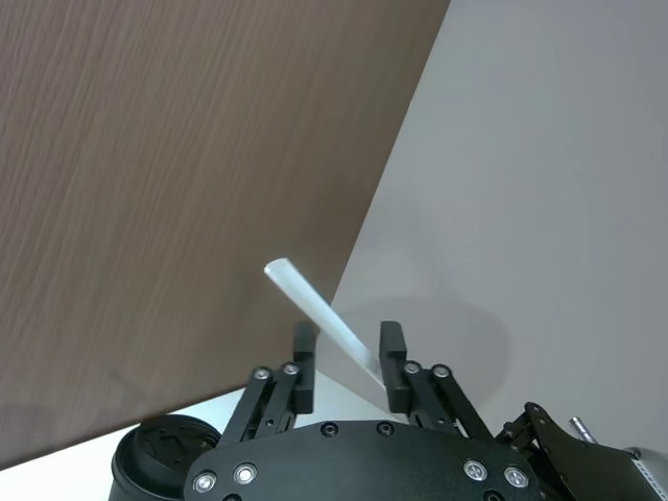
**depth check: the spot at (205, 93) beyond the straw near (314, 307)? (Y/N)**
Y

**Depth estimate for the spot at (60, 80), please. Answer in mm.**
about 285 mm

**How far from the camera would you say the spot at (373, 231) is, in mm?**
about 808 mm

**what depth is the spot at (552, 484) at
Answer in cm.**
about 23.2 cm

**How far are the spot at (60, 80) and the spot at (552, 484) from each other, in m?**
about 0.409 m

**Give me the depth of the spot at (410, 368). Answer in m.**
about 0.160 m

